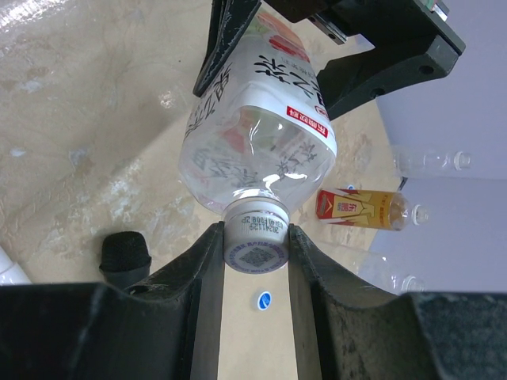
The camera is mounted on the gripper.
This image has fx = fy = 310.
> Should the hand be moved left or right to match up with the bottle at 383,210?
right
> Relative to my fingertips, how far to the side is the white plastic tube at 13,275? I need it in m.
left by 0.201
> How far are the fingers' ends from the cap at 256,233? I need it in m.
0.018
